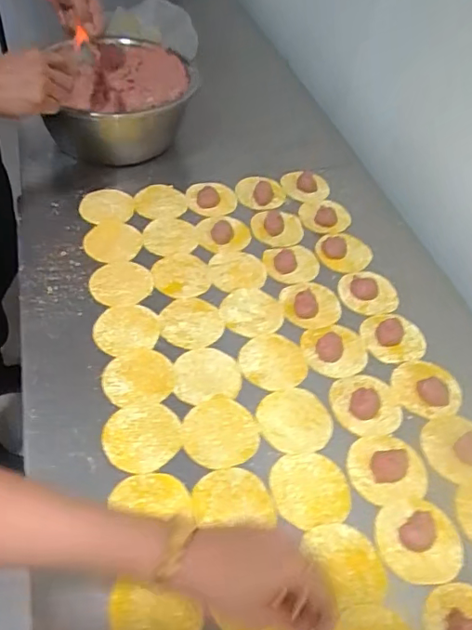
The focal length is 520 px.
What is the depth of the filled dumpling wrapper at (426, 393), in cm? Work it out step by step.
Endpoints: (392, 389), (461, 389)
Real size ~ 8.4 cm
Apparent size = 461 - 392 = 69 px
Depth = focal length * real size / apparent size = 520 * 8.4 / 69 = 63.3 cm
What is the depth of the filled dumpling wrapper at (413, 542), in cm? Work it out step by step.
Endpoints: (375, 542), (462, 542)
Real size ~ 8.6 cm
Apparent size = 462 - 375 = 87 px
Depth = focal length * real size / apparent size = 520 * 8.6 / 87 = 51.4 cm
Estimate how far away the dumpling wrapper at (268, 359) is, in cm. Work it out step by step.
Endpoints: (238, 362), (306, 363)
Real size ~ 8.6 cm
Apparent size = sqrt((306 - 238)**2 + (363 - 362)**2) = 68 px
Depth = focal length * real size / apparent size = 520 * 8.6 / 68 = 65.8 cm
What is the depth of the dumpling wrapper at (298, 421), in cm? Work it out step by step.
Endpoints: (256, 420), (332, 420)
Real size ~ 8.7 cm
Apparent size = 332 - 256 = 76 px
Depth = focal length * real size / apparent size = 520 * 8.7 / 76 = 59.5 cm
